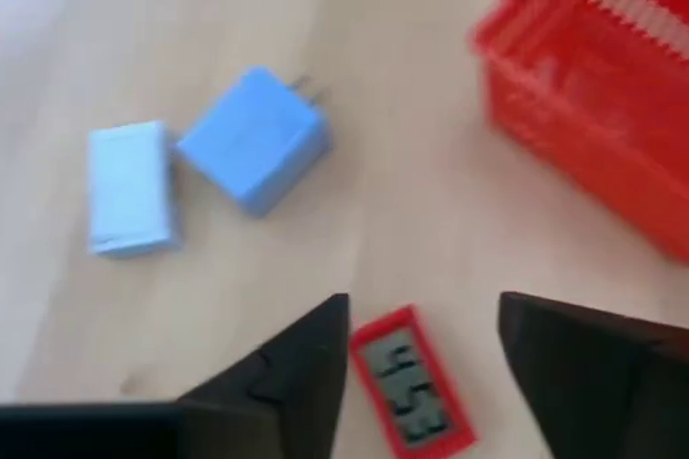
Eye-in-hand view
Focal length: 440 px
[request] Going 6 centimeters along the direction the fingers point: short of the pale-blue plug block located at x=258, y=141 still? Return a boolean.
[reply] true
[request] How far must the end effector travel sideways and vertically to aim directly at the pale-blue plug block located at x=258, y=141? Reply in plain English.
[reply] 6.9 centimeters to the left and 2.8 centimeters up to line up with the pale-blue plug block located at x=258, y=141.
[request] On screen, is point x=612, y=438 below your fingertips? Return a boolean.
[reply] True.
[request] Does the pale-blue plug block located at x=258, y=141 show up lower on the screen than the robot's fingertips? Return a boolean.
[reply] False.
